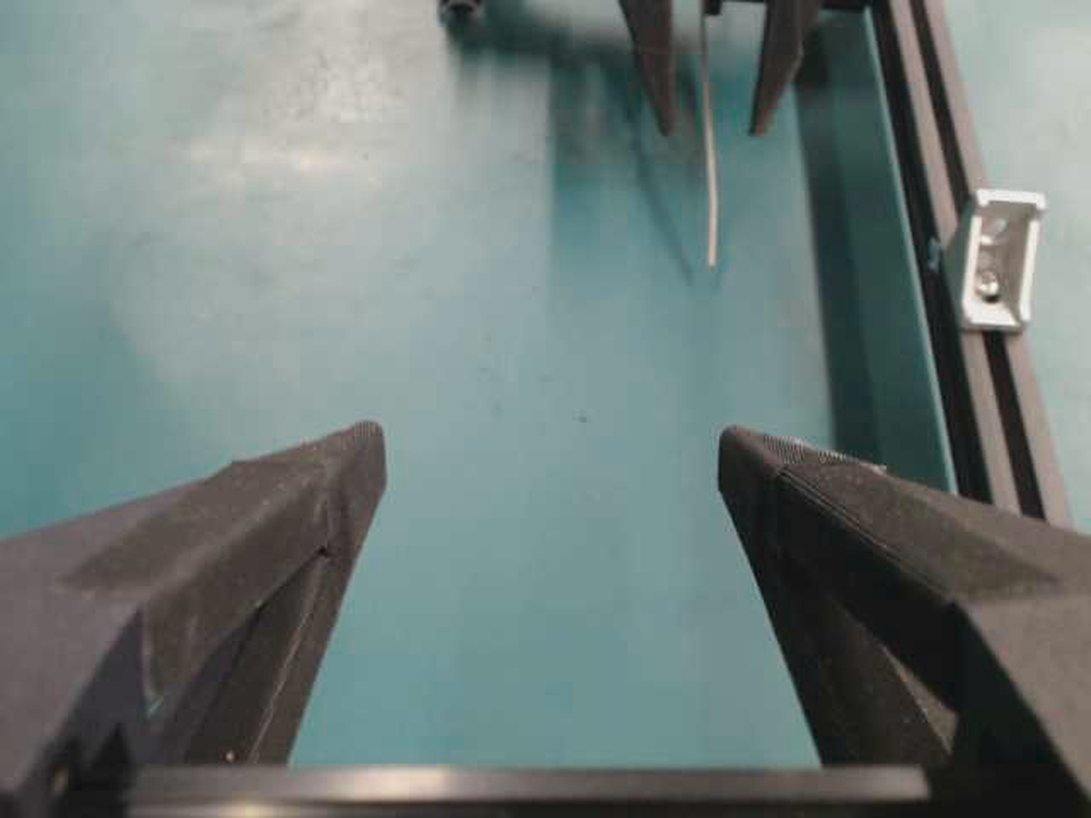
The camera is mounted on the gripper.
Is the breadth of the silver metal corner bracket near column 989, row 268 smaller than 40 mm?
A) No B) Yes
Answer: B) Yes
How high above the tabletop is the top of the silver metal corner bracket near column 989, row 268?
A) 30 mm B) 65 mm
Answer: B) 65 mm
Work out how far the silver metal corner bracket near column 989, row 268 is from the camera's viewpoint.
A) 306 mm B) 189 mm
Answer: A) 306 mm
